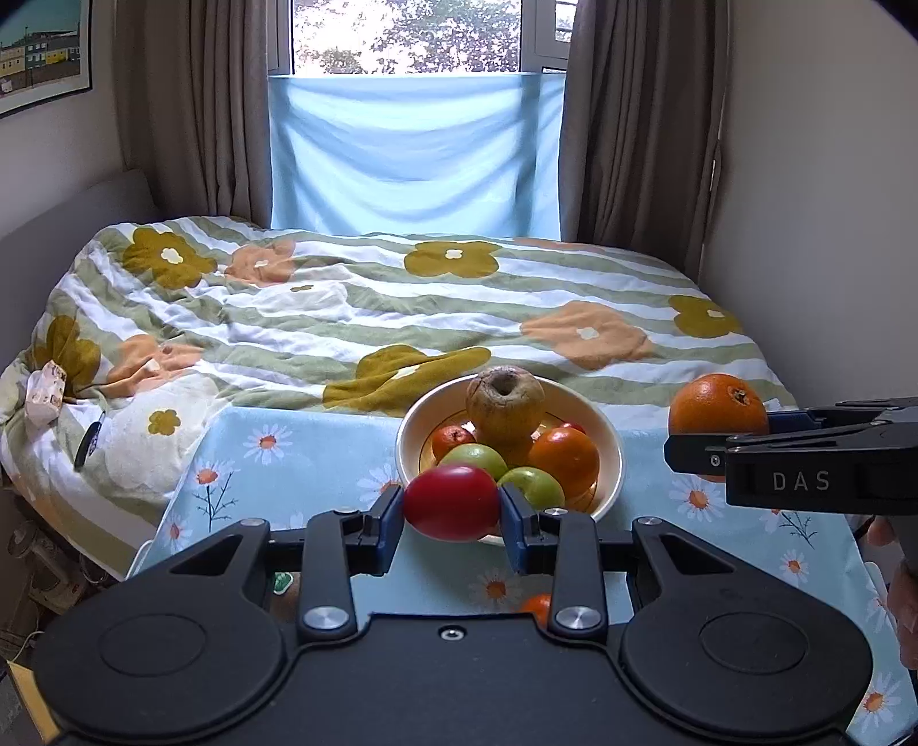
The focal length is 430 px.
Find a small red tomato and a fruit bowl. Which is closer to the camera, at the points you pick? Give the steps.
Small red tomato: pixel (451, 436), depth ≈ 36.5 cm
Fruit bowl: pixel (441, 407), depth ≈ 41.6 cm
Compare the depths: 36.5 < 41.6
Answer: small red tomato
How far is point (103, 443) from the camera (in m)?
0.600
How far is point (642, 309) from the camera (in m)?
0.990
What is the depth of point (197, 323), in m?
0.930
